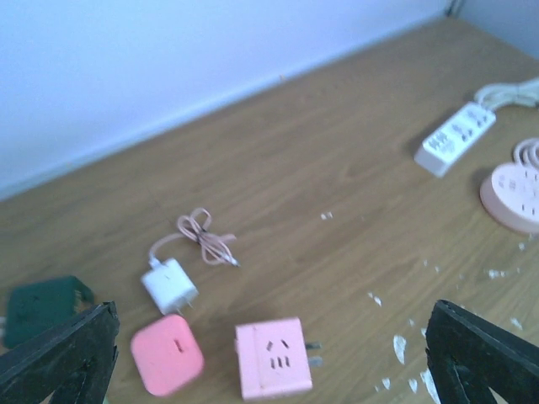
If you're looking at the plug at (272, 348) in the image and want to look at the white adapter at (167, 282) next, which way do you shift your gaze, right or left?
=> left
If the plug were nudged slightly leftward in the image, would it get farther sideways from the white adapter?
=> no
